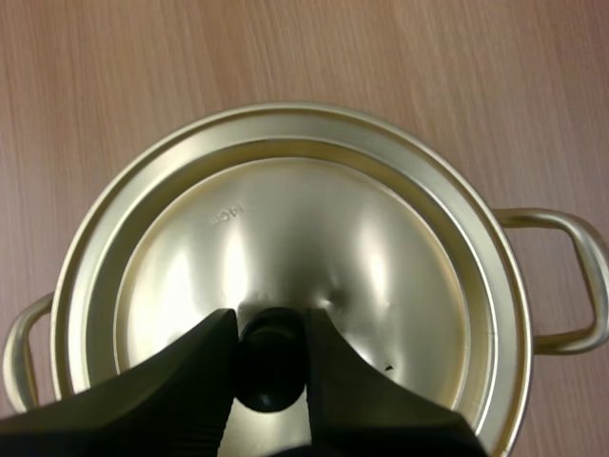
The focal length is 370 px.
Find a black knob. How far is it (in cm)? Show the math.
Position in the image: (271, 377)
Edges: (270, 308), (270, 412)
Size in pixels = 412 - 308 = 104 px
True size ≈ 3.4 cm
Distance from the camera = focal length · true size / size in pixels = 370 · 3.4 / 104 = 12.1 cm
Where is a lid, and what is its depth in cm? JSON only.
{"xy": [304, 237], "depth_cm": 14.4}
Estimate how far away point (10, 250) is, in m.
0.238
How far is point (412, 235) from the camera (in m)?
0.141
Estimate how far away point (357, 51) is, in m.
0.229
